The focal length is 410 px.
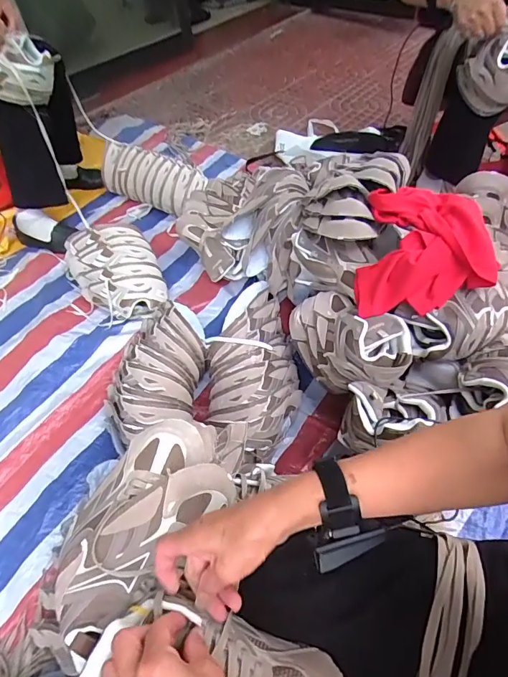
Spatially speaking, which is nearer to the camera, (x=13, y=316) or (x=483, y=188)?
(x=483, y=188)

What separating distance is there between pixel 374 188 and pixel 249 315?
1.121 feet

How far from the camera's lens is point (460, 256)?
2.208ft

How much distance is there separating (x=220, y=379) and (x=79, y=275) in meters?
0.53

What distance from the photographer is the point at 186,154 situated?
4.739 ft

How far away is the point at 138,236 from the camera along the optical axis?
3.435 ft

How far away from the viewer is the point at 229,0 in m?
1.87

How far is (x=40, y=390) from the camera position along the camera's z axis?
92.7cm

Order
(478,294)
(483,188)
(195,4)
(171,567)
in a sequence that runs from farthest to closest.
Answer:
(195,4), (483,188), (478,294), (171,567)

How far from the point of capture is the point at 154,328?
33.59 inches

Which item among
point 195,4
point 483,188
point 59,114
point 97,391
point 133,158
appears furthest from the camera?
point 195,4

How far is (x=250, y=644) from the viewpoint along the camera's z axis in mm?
383

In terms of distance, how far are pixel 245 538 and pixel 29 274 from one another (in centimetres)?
104.9

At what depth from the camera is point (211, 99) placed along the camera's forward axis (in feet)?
5.22

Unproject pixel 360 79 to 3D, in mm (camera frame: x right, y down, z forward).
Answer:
(422, -1024, 1625)

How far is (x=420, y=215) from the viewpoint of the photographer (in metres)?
0.72

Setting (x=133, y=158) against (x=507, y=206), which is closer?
(x=507, y=206)

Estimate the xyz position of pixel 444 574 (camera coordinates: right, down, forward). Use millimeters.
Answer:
(187, 231, 403)

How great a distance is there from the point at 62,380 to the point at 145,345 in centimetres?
27.2

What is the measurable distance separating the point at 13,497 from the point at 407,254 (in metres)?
0.86

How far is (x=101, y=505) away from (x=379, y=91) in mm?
1787

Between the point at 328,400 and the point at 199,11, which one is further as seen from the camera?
the point at 199,11

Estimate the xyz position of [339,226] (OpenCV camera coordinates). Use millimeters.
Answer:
(153, -198, 730)
